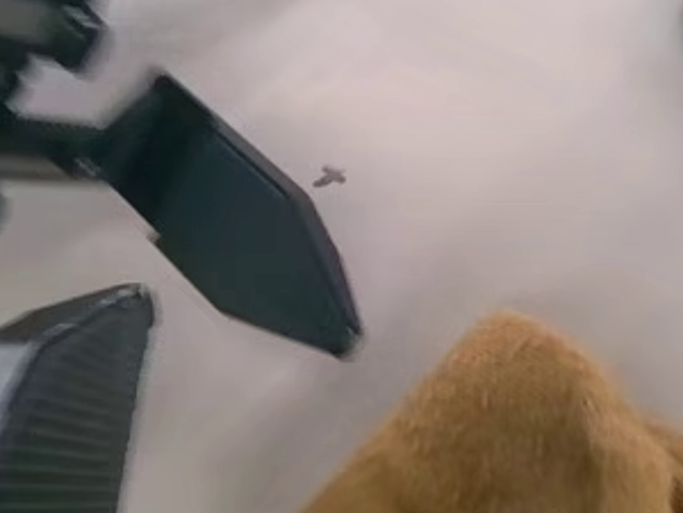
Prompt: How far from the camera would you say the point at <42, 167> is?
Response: Close to 0.180 m.

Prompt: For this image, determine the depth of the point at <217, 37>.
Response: 0.259 m, roughly.

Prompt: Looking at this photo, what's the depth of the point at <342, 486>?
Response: It's about 0.158 m away.

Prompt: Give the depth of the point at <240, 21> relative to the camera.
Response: Depth: 0.262 m.

